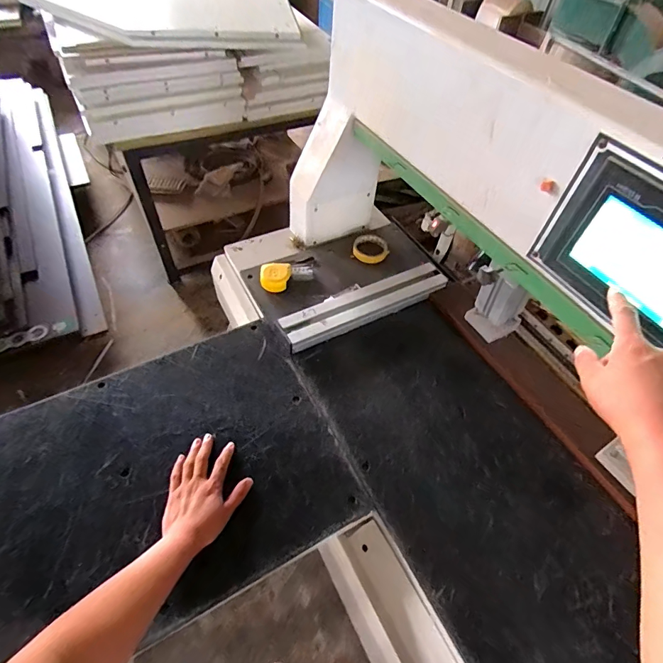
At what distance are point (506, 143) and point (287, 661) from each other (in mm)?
1334

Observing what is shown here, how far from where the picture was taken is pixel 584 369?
1.311ft

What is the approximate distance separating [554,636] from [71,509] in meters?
0.716

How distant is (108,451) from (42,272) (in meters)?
1.165

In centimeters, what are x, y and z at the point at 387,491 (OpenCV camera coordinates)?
(9.2, 26.5, 65.8)

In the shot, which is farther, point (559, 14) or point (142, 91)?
point (559, 14)

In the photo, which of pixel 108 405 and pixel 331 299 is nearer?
pixel 108 405

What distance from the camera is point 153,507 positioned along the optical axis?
2.008 feet

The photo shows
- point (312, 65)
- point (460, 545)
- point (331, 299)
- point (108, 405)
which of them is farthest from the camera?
point (312, 65)

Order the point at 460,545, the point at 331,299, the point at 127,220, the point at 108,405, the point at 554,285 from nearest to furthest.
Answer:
the point at 554,285
the point at 460,545
the point at 108,405
the point at 331,299
the point at 127,220

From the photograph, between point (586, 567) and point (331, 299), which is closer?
point (586, 567)

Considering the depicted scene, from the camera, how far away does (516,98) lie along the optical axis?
19.07 inches

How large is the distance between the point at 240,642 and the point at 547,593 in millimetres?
899

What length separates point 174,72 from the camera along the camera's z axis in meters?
1.272

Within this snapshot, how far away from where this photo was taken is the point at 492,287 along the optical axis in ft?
2.216

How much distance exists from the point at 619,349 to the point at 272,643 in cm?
120.6

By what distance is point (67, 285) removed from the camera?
61.60 inches

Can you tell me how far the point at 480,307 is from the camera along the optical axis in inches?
28.58

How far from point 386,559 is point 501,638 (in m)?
0.180

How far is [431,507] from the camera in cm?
64.2

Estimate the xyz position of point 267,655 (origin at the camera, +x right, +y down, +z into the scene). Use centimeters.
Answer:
(-17.7, 89.1, 109.2)

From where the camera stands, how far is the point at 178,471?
2.076 ft

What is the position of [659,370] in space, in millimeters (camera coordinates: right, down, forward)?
(286, 34, 346)
